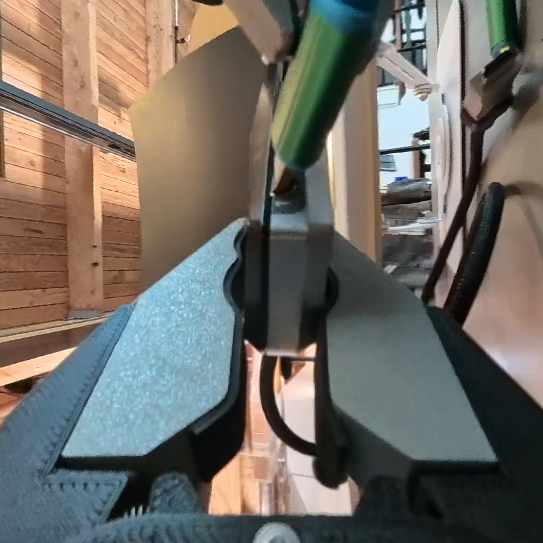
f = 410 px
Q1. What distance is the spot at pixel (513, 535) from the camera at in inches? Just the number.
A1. 2.2

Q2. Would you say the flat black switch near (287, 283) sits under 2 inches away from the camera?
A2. No.

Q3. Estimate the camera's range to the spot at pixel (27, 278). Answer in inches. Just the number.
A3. 122.0

